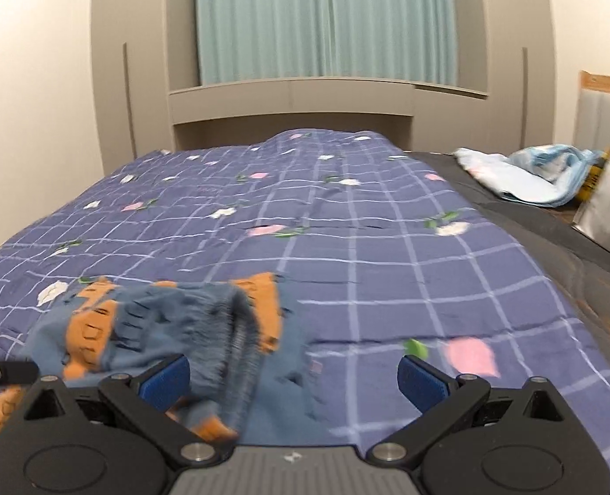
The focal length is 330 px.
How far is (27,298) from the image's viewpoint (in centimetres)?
29.3

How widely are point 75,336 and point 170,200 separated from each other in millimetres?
479

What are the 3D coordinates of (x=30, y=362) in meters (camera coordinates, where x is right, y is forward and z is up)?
(-0.178, 0.144, -0.069)

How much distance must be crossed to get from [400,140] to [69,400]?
1.961 metres

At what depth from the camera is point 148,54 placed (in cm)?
151.0

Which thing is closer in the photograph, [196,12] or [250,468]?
[250,468]

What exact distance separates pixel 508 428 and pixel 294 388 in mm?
134

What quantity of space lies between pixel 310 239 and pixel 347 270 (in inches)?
3.09

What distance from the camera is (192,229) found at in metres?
0.474

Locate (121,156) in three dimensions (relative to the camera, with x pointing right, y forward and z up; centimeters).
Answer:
(-115.3, 178.1, 60.4)

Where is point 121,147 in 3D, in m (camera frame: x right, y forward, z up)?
(-1.143, 1.755, 0.656)

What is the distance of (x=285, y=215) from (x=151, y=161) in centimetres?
92.2

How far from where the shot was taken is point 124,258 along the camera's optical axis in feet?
1.279

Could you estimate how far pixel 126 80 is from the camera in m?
1.573

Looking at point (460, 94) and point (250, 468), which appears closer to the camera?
point (250, 468)

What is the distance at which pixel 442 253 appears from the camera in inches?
13.77

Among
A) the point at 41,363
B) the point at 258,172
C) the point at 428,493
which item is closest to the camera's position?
the point at 428,493

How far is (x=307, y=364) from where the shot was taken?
19.0 centimetres

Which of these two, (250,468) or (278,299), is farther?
(278,299)

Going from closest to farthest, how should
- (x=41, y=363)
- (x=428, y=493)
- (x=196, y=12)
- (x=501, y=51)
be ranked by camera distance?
(x=428, y=493) < (x=41, y=363) < (x=501, y=51) < (x=196, y=12)

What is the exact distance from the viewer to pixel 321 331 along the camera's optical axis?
0.239 meters

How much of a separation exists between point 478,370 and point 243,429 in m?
0.161

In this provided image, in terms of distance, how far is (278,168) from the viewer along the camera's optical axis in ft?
2.595
